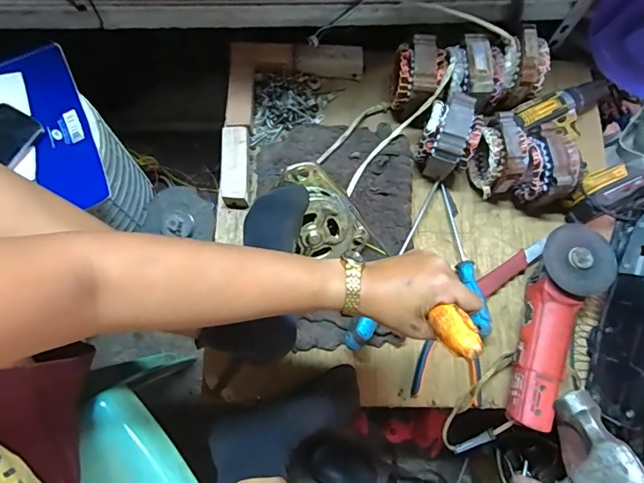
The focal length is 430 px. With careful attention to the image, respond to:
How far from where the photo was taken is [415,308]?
0.374m

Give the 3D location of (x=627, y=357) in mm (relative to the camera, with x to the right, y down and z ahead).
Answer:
(399, 152, 551)

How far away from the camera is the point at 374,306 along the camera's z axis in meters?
0.389

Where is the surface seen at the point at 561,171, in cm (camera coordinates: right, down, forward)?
(34.1, -10.0, 60.1)

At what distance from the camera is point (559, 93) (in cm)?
70.2

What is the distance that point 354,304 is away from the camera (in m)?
0.387

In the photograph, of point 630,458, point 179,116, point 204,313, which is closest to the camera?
point 630,458

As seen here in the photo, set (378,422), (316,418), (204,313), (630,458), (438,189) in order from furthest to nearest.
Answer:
1. (378,422)
2. (438,189)
3. (316,418)
4. (204,313)
5. (630,458)

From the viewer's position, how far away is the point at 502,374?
62.4 centimetres

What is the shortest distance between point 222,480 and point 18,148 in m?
0.583

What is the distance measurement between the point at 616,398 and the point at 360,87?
614mm

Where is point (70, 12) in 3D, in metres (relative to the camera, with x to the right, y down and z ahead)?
(-0.401, -0.365, 0.694)

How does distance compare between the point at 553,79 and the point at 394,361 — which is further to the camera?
the point at 553,79

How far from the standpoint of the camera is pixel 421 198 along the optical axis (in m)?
0.697

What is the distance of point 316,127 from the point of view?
721 millimetres

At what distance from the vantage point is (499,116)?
2.065 feet

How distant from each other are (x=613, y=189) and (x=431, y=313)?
44.1 cm

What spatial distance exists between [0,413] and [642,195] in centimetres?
83.2

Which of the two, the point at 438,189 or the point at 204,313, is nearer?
the point at 204,313

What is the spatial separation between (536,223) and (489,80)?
0.240 m

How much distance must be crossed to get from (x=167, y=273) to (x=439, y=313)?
22.3 cm

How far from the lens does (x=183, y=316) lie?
0.346 metres

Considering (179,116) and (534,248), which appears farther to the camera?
(179,116)
